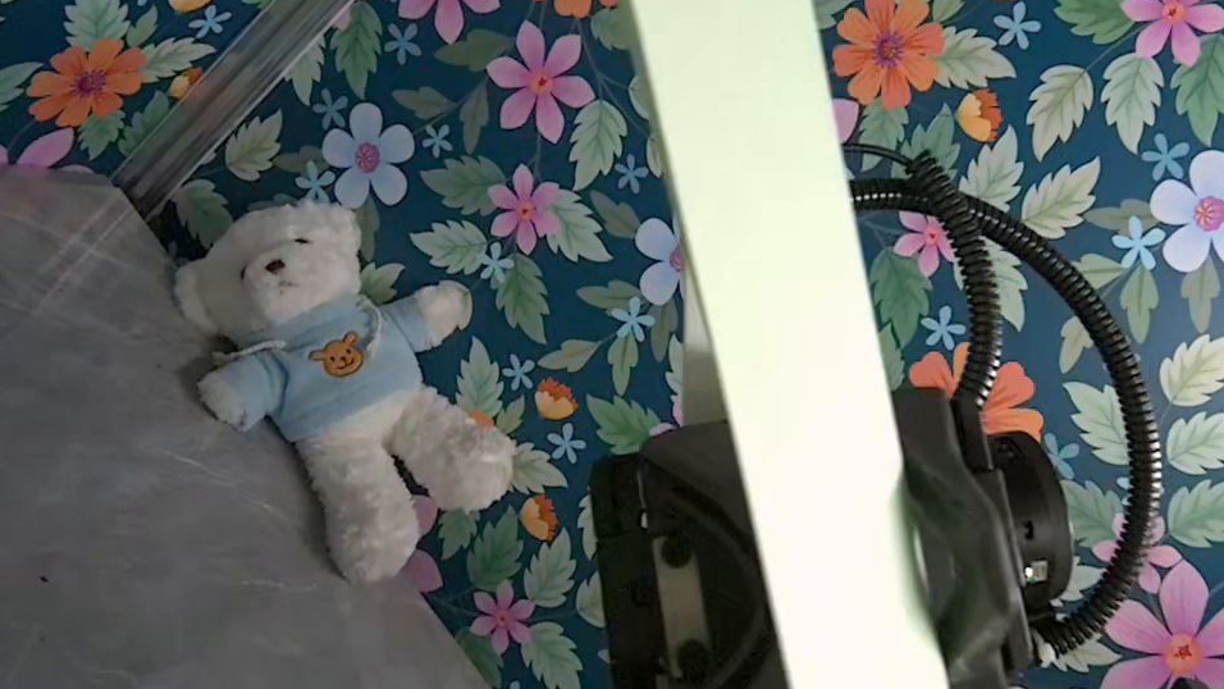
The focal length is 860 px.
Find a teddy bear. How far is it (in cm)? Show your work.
Position in the image: (322, 366)
Opposite edges: (234, 223), (467, 509)
Apparent size = sqrt((467 - 234)**2 + (509 - 223)**2) = 369 px
True size ~ 29.7 cm
Distance from the camera = focal length * true size / apparent size = 860 * 29.7 / 369 = 69.2 cm
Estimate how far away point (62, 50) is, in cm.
63.9
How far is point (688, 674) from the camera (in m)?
0.201
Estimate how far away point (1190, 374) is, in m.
0.679
